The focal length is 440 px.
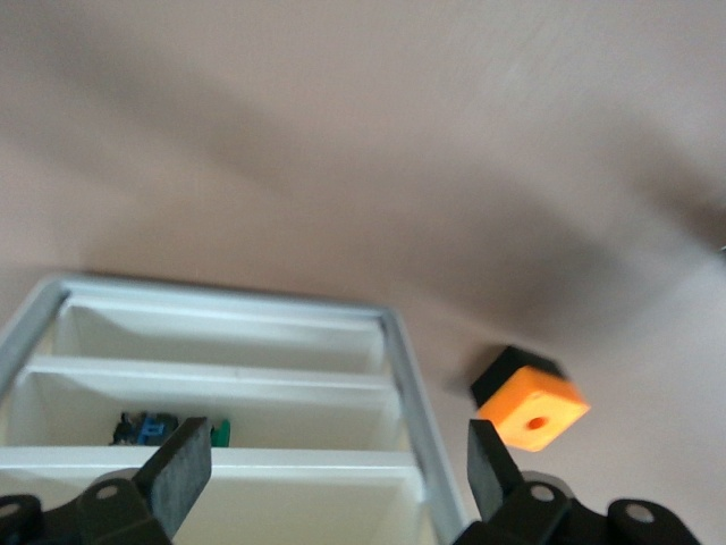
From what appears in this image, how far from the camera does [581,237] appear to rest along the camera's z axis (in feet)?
1.278

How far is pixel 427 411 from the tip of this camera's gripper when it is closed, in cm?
16.8

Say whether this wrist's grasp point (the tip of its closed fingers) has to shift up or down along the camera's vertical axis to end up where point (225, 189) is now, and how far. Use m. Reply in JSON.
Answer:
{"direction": "up", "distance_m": 0.128}

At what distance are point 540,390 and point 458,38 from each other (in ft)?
1.029

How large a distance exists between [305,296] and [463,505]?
0.686ft

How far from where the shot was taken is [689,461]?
651 millimetres

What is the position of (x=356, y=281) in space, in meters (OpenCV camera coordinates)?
(-0.009, 0.003, 0.390)

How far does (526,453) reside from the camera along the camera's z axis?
59.0cm

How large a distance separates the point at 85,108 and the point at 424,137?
22.8cm

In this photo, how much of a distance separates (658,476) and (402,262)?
0.598 m

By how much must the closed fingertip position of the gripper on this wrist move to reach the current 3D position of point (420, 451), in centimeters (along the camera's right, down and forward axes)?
(4.7, 5.6, 13.4)

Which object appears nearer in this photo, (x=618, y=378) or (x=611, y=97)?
(x=611, y=97)

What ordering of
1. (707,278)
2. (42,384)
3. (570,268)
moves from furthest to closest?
(707,278), (570,268), (42,384)

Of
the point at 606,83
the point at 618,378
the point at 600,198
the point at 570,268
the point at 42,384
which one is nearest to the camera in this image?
the point at 42,384

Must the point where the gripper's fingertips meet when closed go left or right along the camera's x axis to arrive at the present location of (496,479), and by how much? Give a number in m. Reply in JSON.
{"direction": "right", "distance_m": 0.045}

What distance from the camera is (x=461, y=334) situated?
444mm

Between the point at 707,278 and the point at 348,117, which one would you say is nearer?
the point at 348,117

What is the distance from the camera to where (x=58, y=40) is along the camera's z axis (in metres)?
0.260

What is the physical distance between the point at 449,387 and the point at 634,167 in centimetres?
28.2

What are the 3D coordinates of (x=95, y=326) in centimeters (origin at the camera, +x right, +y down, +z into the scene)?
(-21.7, 3.9, 35.0)

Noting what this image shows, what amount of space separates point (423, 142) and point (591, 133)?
0.131 metres

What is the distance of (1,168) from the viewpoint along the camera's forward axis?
298 mm

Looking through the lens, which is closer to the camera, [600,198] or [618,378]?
[600,198]

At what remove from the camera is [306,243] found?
1.188 feet

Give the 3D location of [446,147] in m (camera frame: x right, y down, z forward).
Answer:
(0.059, -0.097, 0.327)

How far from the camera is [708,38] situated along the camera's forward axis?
30.2cm

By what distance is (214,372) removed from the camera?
30.9 cm
